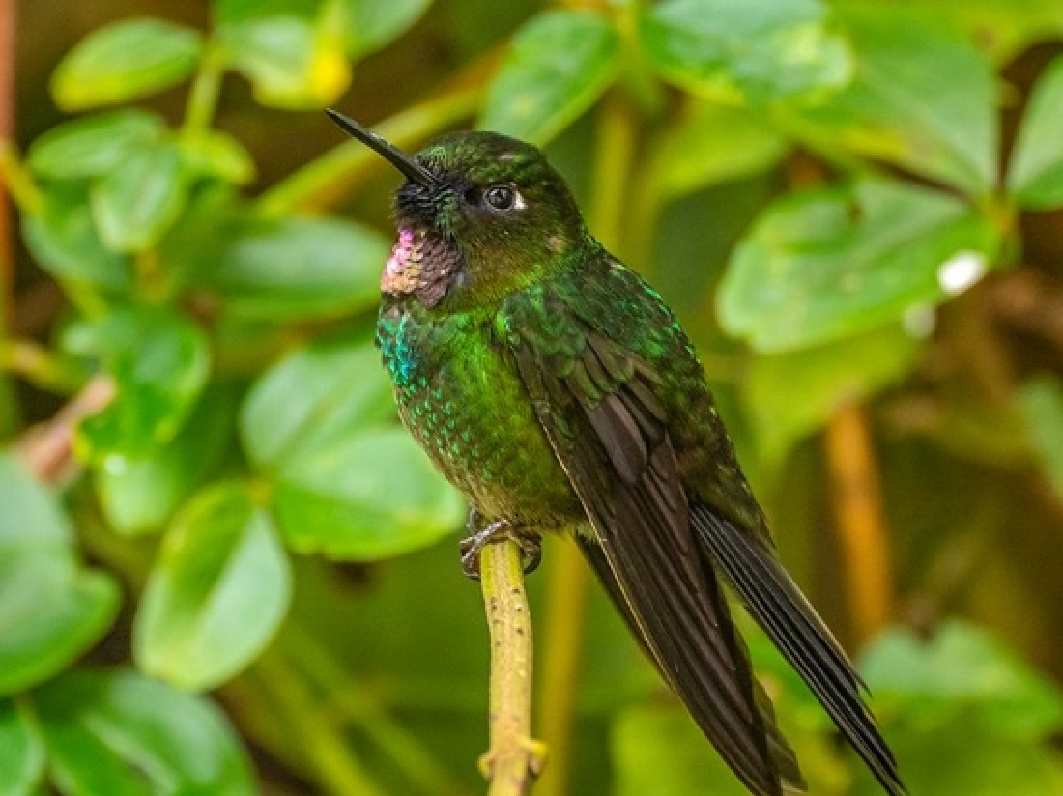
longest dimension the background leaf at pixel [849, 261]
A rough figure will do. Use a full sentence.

The object referred to as the background leaf at pixel [849, 261] is roughly 3 cm long.

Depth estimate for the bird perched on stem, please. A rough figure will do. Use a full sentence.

The distance between the camera and the bird perched on stem comes out to 27 cm.

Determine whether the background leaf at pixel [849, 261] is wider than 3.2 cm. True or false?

false

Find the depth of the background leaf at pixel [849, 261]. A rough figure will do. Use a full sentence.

The background leaf at pixel [849, 261] has a depth from the camera of 32 cm.

